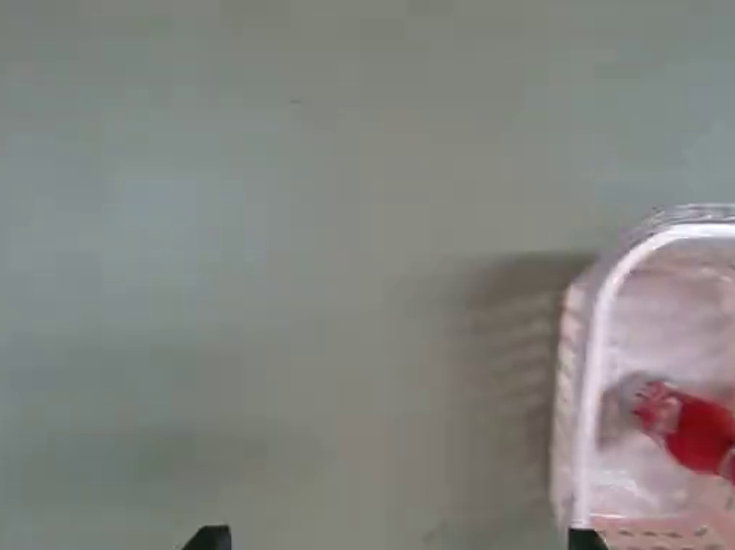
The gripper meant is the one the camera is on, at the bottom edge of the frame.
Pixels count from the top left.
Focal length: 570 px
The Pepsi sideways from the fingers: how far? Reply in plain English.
Looks like 181 mm right.
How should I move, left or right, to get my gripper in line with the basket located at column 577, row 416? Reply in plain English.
Right, no doubt.
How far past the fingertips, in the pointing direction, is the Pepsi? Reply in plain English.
I'd say 214 mm.
